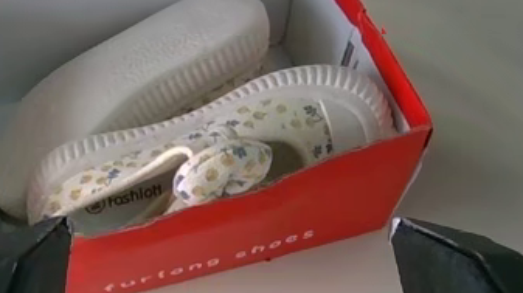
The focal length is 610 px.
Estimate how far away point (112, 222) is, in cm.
24.3
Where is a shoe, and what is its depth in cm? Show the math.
Location: (292, 118)
Edges: (28, 211), (380, 90)
Size in pixels = √((380 - 28)² + (211 - 90)²) = 372 px
Real size ≈ 15.2 cm
Distance = focal length · real size / size in pixels = 610 · 15.2 / 372 = 24.9 cm
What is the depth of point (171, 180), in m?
0.243
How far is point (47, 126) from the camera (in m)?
0.268
